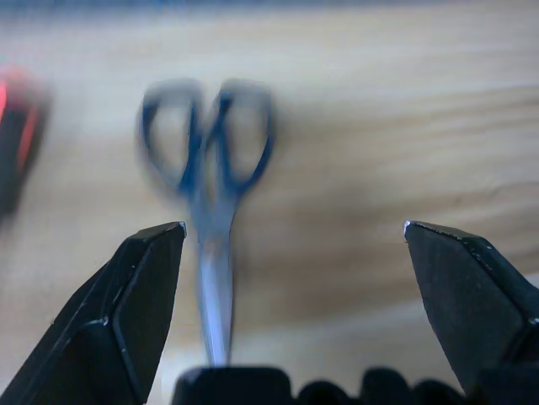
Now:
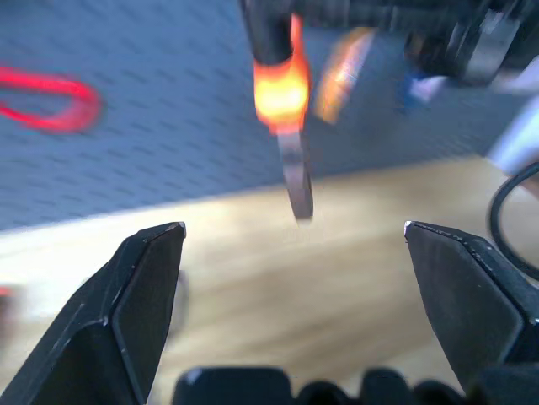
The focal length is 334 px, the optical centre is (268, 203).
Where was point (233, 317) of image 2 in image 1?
[349, 174]
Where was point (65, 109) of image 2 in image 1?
out of view
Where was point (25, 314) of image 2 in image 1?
[69, 134]
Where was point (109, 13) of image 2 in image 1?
out of view
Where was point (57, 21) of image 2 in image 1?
out of view
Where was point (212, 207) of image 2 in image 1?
[320, 19]
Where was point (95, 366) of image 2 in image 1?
on the gripper
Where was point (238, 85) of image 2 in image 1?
out of view
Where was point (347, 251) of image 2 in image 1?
[517, 106]
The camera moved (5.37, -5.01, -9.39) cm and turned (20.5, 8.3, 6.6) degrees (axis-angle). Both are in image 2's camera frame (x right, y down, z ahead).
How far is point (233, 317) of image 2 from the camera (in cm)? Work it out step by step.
Match in image 1: (349, 174)
Lens distortion: small
Corrected for the turn = (349, 174) rotated by (-20.5, -8.3, -6.6) degrees = (304, 288)
Parallax in x = 304 − 233 = 71 px
Pixels from centre = 304 − 268 = 36 px
Depth = (focal length × move right − pixels from centre × move ahead) / parallax = (334 × 5.37 − 36 × (-9.39)) / 71 = (1793.58 − (-338.04)) / 71 = 2131.62 / 71 = 30.0 cm
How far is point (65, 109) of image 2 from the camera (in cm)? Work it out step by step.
Match in image 1: out of view, so can't triangulate
Estimated depth ≈ 26.6 cm
